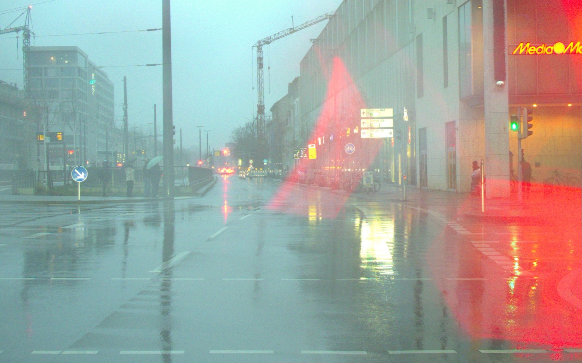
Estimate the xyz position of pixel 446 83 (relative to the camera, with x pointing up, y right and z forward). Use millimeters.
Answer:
(5059, 8481, 55898)

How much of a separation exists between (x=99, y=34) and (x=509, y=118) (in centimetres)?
1792

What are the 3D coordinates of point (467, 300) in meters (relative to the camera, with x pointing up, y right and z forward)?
(-6.00, 8.79, 51.15)

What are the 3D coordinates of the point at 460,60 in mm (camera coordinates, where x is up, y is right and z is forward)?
(5918, 8680, 52548)

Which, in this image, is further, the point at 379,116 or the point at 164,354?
the point at 379,116

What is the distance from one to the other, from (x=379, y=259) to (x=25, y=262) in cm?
2339

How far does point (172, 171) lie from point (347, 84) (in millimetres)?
14571

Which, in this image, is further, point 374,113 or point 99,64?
point 374,113

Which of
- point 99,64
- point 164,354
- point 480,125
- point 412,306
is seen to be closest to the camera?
point 164,354

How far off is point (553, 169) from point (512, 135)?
7.05 m

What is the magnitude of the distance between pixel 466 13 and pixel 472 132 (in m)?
5.81

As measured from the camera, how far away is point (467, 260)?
2008 inches

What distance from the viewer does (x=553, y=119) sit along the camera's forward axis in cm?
5107

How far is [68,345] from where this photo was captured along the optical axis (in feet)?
27.6

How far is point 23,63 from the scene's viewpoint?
127ft

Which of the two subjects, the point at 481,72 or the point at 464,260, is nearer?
the point at 481,72

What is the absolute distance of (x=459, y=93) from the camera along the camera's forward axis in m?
52.7

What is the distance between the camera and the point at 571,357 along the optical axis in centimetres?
815

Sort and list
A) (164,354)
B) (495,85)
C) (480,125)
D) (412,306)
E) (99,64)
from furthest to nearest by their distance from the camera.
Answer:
(412,306)
(480,125)
(495,85)
(99,64)
(164,354)

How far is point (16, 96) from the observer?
38834 mm

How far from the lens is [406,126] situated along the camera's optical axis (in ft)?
186

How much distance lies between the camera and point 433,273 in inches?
2217

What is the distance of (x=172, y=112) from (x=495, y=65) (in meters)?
14.3
